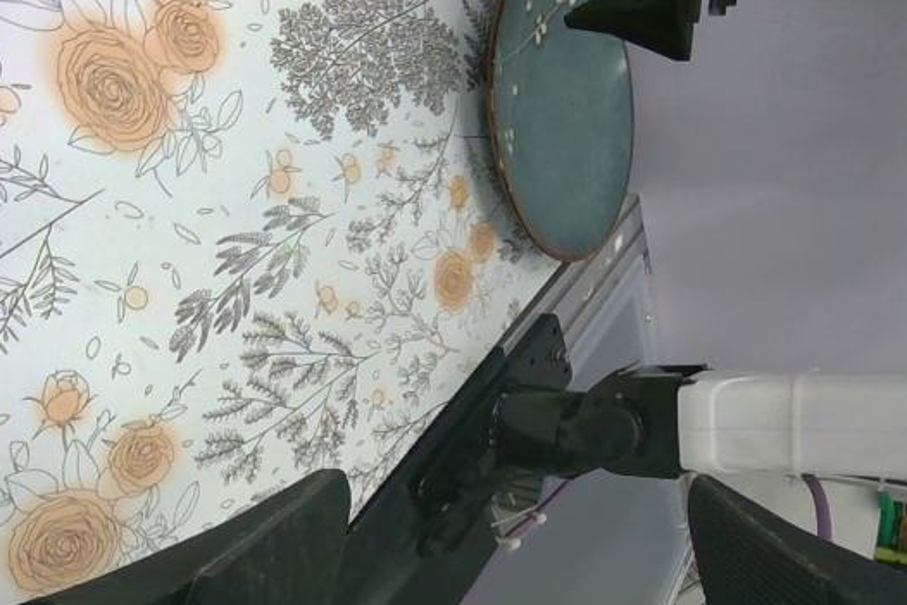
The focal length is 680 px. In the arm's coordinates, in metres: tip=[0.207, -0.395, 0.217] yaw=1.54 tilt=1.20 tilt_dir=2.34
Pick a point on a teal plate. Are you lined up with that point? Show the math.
Teal plate: pixel (561, 83)
Going straight down, the gripper lands at: (52, 413)
Gap right in the image ≈ 0.346 m
Gap up in the image ≈ 0.202 m
Image right, in the arm's axes = (cos(yaw), sin(yaw)) = (cos(1.54), sin(1.54)) = (0.031, 1.000)
Image up, in the arm's axes = (-sin(yaw), cos(yaw)) = (-1.000, 0.031)
Move = gap right * image right + gap up * image up = 0.346 * (0.031, 1.000) + 0.202 * (-1.000, 0.031) = (-0.191, 0.352) m
Goal = tip + move = (0.207, -0.395) + (-0.191, 0.352) = (0.016, -0.043) m
Length of the move = sqrt((-0.191)^2 + 0.352^2) = 0.400 m
Lined up (within 0.02 m)? 0.400 >= 0.02, so no
